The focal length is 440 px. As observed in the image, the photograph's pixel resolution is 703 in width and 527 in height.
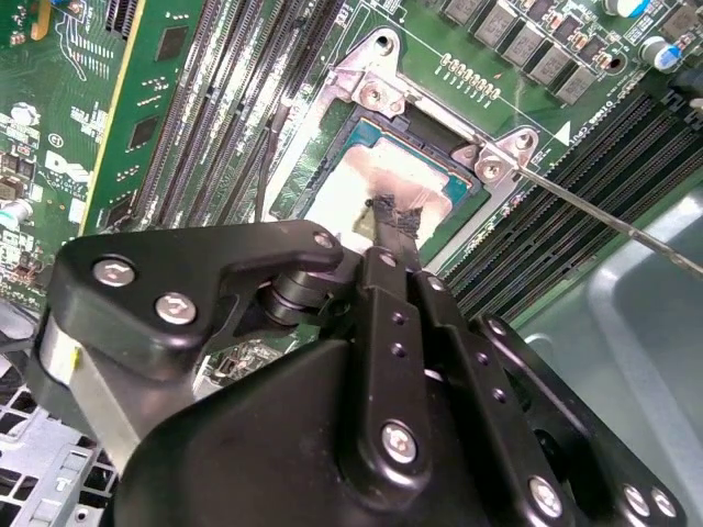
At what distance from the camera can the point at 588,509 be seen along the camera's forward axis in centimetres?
8.2

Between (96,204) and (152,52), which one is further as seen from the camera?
(96,204)

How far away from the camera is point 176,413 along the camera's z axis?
0.065 m

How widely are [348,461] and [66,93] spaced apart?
151 mm

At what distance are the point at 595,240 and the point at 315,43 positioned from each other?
0.124 metres

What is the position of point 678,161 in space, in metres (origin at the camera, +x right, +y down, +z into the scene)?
(0.110, -0.033, 0.144)

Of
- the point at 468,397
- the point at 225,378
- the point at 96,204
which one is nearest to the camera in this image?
the point at 468,397

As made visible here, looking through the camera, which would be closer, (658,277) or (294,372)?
(294,372)

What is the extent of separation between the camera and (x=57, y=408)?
0.078 metres

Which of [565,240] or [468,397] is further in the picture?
[565,240]

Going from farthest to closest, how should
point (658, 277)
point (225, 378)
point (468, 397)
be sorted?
point (225, 378)
point (658, 277)
point (468, 397)

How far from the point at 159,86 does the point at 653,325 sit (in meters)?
0.176

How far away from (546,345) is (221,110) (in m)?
0.156

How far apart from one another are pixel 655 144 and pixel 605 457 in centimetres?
10.6

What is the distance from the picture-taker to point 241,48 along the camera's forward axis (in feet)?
0.426

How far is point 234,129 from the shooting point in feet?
0.477

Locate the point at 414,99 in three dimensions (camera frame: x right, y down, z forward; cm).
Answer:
(2.0, -4.9, 13.2)

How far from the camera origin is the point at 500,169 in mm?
144

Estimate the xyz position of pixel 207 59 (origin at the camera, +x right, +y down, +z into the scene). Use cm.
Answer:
(-4.3, -6.1, 13.1)

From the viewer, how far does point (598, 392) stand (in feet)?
0.502

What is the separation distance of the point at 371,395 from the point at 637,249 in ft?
0.484

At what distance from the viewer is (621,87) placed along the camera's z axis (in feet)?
0.434

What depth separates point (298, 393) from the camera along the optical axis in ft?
0.230
